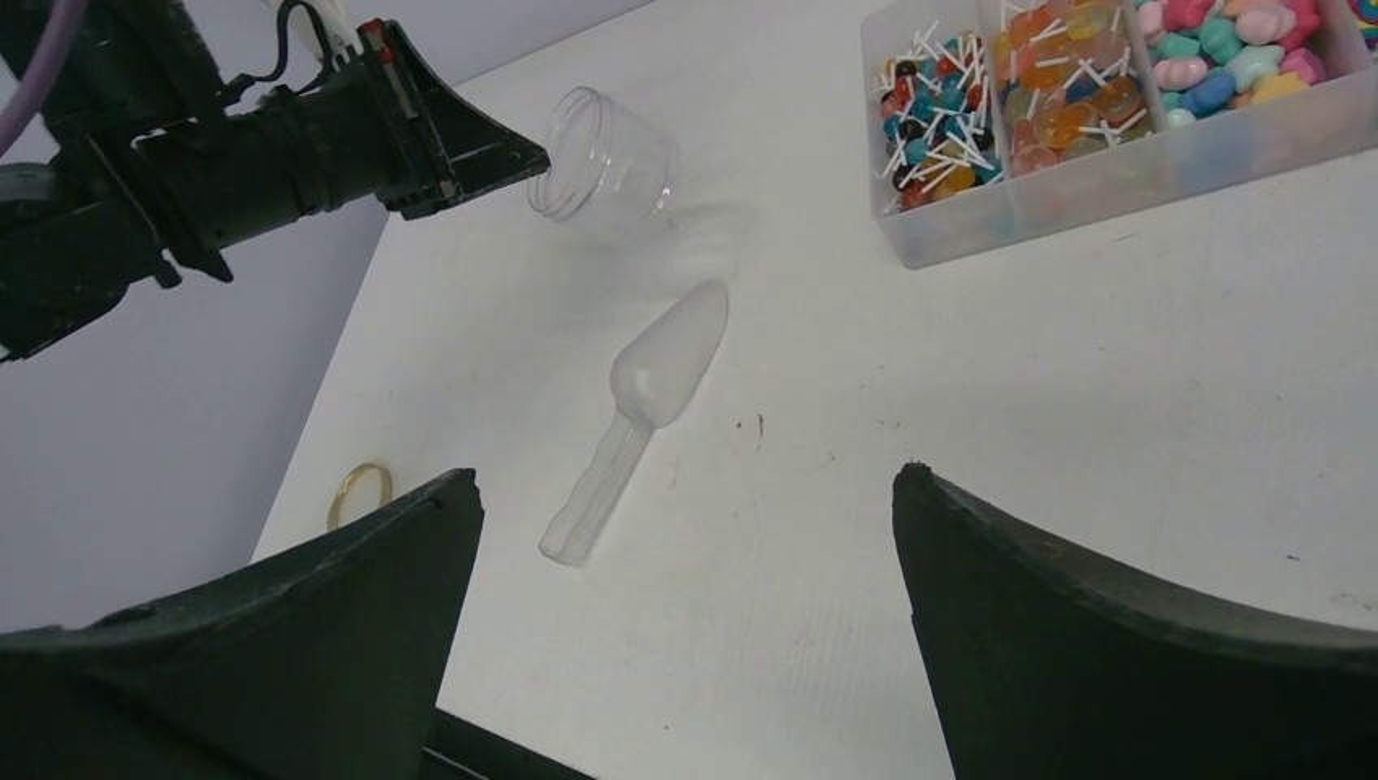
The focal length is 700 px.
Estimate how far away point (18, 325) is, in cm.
30.3
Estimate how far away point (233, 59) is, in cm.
79.6
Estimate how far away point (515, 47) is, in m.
0.843
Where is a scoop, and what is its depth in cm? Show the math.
Pixel: (662, 361)
Opposite edges: (550, 558), (708, 281)
Apparent size = sqrt((708 - 550)**2 + (558 - 281)**2) = 319 px
True size ~ 23.7 cm
Depth = focal length * true size / apparent size = 700 * 23.7 / 319 = 52.0 cm
